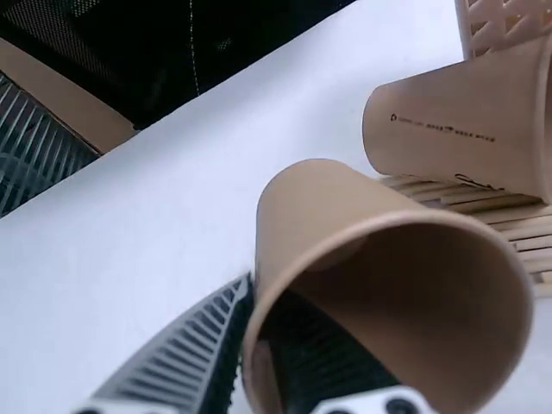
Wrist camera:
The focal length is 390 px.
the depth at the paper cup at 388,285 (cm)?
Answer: 16.2 cm
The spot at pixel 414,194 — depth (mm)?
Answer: 204 mm
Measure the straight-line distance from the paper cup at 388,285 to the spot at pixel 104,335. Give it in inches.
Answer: 7.1 in
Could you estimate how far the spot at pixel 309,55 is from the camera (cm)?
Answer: 32.1 cm
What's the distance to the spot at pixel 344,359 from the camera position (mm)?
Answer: 94 mm
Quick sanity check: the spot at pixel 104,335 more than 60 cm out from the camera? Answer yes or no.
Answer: no
